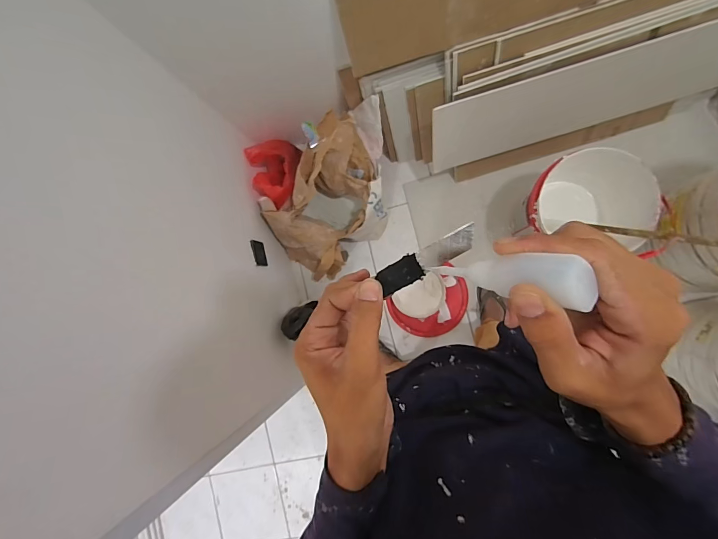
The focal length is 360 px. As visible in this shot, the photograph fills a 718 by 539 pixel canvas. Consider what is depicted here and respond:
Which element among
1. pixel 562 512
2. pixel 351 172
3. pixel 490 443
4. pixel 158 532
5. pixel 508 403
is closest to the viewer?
pixel 562 512

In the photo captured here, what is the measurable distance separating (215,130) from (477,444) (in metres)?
1.201

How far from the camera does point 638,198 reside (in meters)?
1.003

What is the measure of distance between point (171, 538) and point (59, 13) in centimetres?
202.1

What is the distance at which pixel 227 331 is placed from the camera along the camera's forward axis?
92.6 centimetres

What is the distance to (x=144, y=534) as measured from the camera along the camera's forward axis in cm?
162.6

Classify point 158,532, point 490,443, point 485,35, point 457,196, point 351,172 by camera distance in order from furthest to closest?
point 158,532 > point 457,196 > point 351,172 > point 485,35 > point 490,443

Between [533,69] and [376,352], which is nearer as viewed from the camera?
[376,352]

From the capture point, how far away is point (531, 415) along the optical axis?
0.349m

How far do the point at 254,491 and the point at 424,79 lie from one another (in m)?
1.791

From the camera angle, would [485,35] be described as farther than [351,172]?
No

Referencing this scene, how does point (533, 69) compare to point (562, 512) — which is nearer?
point (562, 512)

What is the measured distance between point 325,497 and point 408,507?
66 millimetres

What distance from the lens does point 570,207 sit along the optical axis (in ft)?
4.145

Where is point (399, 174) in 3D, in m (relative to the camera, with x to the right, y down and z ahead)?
(0.167, -0.391, 1.478)

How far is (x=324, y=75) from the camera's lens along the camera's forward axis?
1275 mm

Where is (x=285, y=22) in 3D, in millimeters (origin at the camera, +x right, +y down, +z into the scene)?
(-230, -770, 1115)

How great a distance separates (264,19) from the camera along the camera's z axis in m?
1.084

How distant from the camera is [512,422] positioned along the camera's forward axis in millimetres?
348

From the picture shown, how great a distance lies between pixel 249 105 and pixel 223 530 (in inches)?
70.98

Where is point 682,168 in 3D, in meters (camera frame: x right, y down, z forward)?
(1.195, -0.373, 1.321)

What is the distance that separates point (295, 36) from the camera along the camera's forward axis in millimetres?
1157

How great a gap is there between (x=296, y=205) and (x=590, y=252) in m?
1.125
